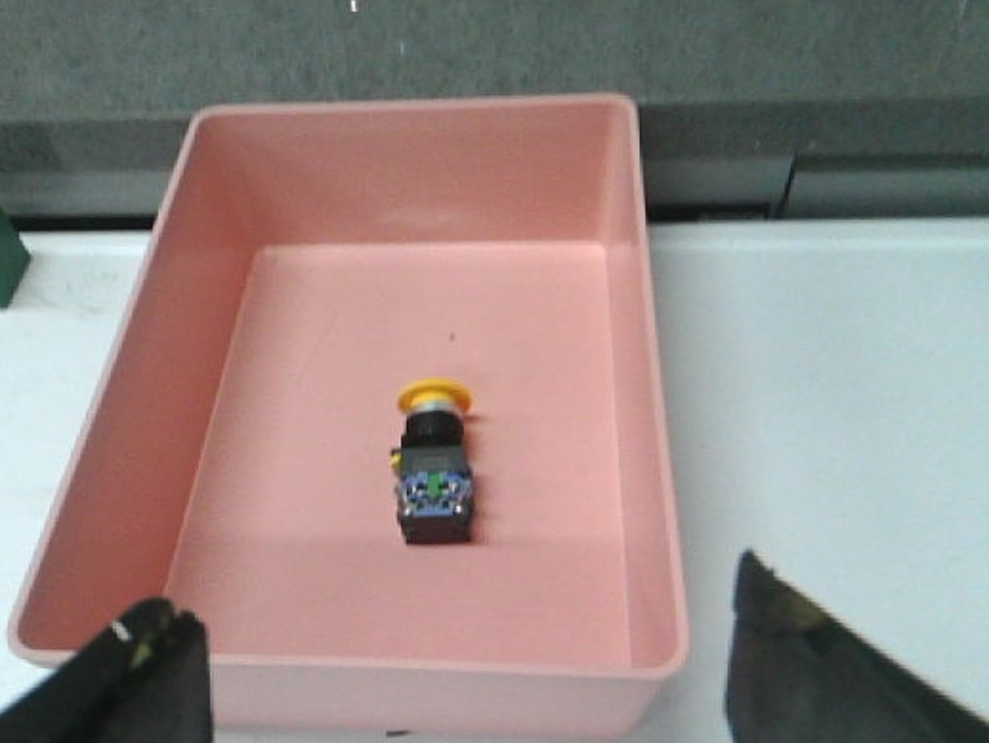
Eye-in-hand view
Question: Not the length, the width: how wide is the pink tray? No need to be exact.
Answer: 238 mm.

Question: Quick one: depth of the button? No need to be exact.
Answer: 445 mm.

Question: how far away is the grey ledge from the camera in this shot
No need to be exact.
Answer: 554 mm.

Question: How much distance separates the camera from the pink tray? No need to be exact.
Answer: 349 mm.

